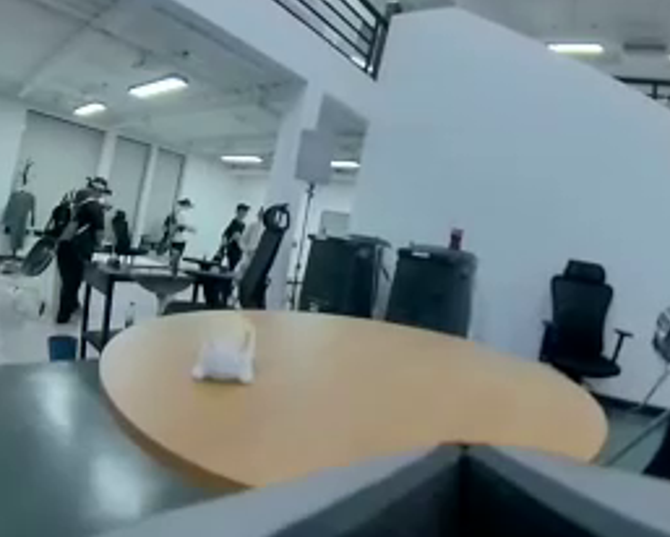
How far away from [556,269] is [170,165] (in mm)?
4850

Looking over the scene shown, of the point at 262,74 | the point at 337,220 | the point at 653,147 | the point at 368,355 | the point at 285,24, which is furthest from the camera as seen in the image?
the point at 337,220

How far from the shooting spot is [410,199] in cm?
326.7

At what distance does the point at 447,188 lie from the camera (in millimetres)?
3078

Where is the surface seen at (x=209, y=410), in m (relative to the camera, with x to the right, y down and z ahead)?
(-0.148, 0.162, 0.453)

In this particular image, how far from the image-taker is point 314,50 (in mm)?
2969

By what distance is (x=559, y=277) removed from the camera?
7.887ft

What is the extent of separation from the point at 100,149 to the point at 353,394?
19.718 ft

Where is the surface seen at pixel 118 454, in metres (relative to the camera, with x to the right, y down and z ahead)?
(-0.829, 0.679, 1.388)

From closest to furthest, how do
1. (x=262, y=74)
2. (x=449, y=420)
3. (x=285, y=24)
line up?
(x=449, y=420) < (x=285, y=24) < (x=262, y=74)

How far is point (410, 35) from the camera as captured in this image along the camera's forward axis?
3.372 m

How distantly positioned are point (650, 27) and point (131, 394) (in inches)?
293.37

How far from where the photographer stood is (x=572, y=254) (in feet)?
8.215

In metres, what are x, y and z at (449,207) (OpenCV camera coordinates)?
(0.915, -0.502, 3.054)

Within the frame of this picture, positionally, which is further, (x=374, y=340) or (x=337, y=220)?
(x=337, y=220)

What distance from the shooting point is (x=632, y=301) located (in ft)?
7.389

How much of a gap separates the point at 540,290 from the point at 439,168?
1.318 m

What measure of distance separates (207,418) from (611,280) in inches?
111.65

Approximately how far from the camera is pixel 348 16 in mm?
3540

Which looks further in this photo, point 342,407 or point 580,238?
point 580,238

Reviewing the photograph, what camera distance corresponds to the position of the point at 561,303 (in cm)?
236.2

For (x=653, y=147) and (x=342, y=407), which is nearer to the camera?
(x=342, y=407)

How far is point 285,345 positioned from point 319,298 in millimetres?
2101
